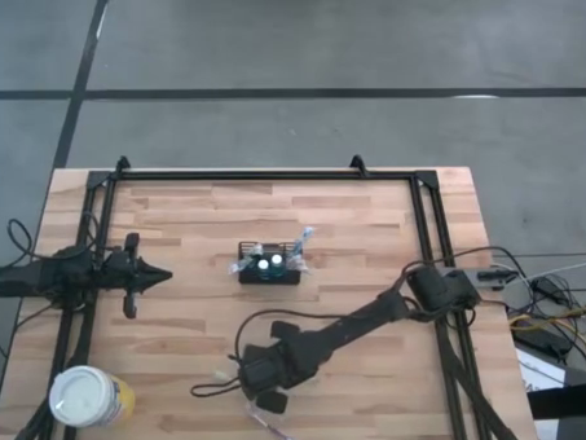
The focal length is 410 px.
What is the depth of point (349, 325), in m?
0.698
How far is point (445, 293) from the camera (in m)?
0.688
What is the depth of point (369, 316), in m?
0.686
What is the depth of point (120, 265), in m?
0.828
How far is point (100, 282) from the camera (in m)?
0.870
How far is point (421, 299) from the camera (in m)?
0.708
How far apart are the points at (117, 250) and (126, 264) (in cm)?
3.7
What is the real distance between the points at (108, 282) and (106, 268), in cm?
3.0
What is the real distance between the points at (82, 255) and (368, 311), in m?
0.544
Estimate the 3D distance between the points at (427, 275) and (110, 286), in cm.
62.9
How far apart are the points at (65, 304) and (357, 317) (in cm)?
64.0
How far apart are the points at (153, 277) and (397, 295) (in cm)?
50.9
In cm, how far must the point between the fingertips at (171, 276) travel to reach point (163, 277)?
2.0
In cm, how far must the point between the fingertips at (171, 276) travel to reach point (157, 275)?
3.2
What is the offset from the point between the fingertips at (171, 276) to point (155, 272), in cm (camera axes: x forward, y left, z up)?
-1.5, 3.1, 1.0
